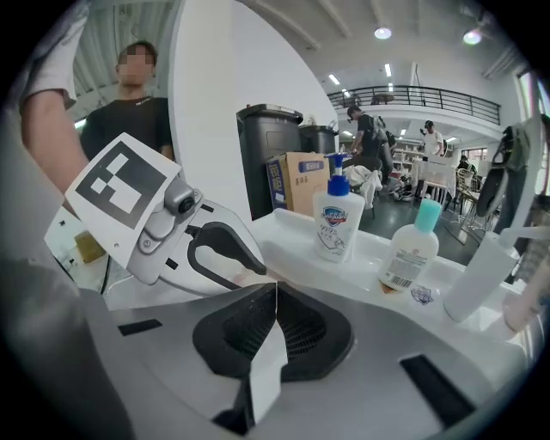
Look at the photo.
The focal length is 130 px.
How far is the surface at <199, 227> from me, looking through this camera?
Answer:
12.5 cm.
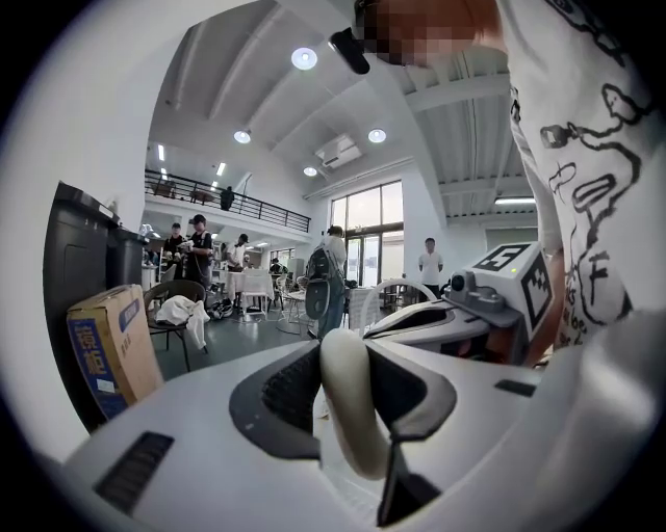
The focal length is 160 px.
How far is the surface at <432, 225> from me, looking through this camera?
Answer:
403.0 cm.
